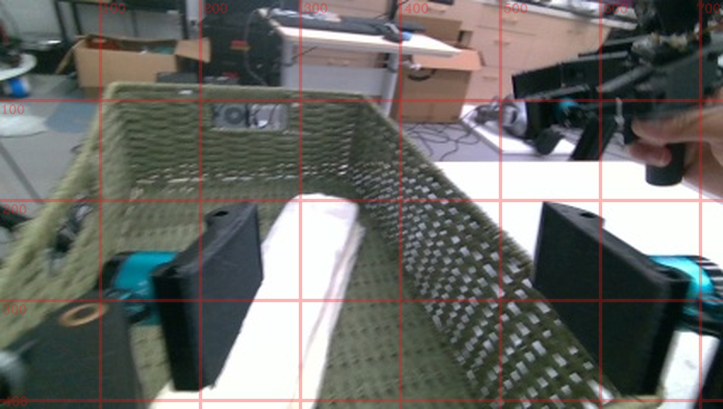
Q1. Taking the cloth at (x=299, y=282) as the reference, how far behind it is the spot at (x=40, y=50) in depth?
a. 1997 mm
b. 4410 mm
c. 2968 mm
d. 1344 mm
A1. a

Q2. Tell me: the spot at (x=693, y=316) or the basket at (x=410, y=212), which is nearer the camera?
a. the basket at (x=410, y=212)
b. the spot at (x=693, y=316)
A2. b

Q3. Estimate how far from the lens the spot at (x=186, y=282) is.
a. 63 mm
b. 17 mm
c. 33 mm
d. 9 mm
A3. a

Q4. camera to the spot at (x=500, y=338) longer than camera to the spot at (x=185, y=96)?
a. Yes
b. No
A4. b

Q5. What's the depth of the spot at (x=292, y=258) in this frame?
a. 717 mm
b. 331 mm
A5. b

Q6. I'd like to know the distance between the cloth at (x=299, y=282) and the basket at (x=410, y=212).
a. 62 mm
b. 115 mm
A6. b

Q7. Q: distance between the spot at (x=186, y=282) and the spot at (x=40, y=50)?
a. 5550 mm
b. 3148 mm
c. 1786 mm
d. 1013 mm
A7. b

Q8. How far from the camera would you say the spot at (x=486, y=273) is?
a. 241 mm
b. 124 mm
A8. a

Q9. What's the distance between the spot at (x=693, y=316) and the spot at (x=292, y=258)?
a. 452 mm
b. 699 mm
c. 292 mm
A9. c

